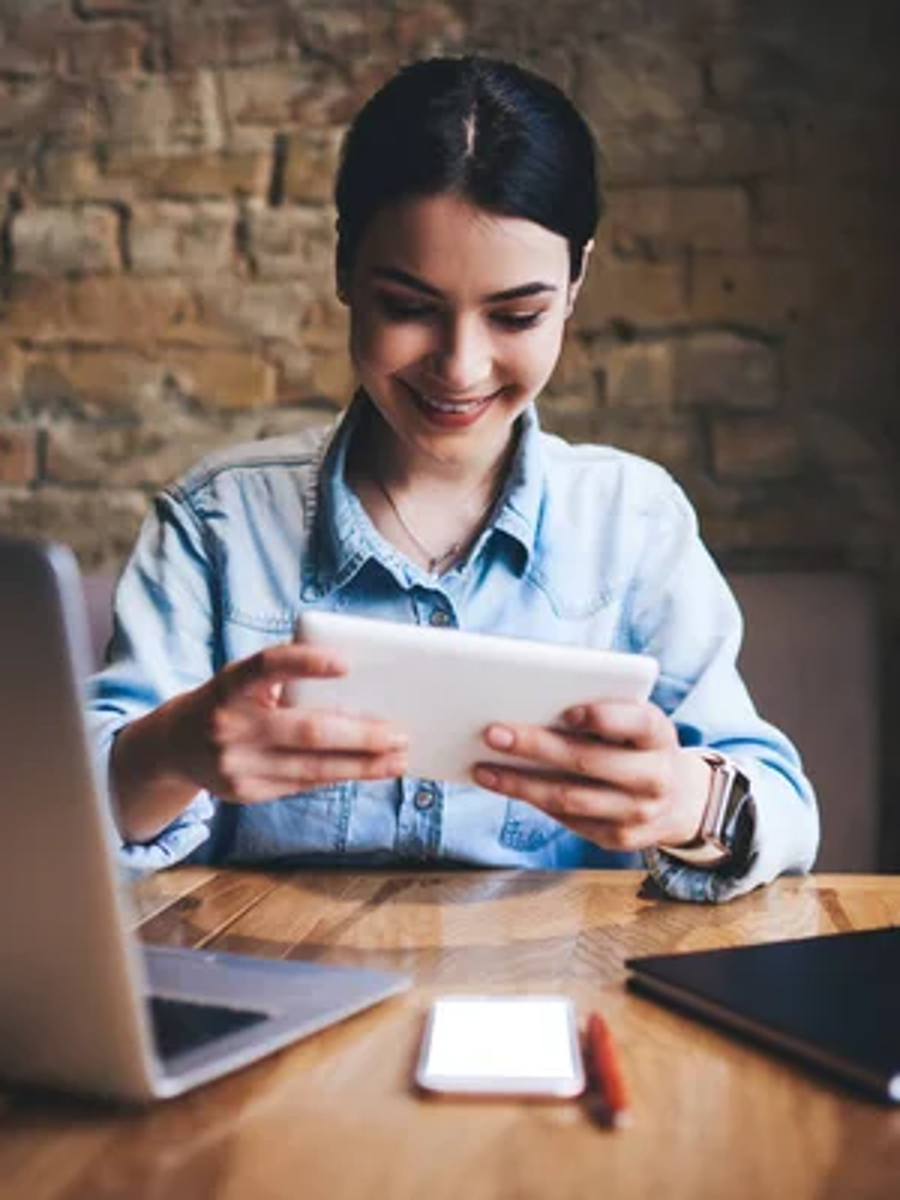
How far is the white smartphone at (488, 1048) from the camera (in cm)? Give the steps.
Opposite edges: (420, 1044), (581, 1048)
Actual span parallel to the image plane ≈ 8.1 cm
Span in pixels = √((581 − 420)² + (1048 − 1044)²) = 161 px
Focal length ≈ 1470 px
Depth = focal length × actual span / span in pixels = 1470 × 8.1 / 161 = 74.0 cm
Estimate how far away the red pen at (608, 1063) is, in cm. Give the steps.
Opposite edges: (597, 1011), (611, 1129)
Actual span parallel to the image plane ≈ 5.6 cm
Span in pixels = √((611 − 597)² + (1129 − 1011)²) = 119 px
Depth = focal length × actual span / span in pixels = 1470 × 5.6 / 119 = 69.2 cm
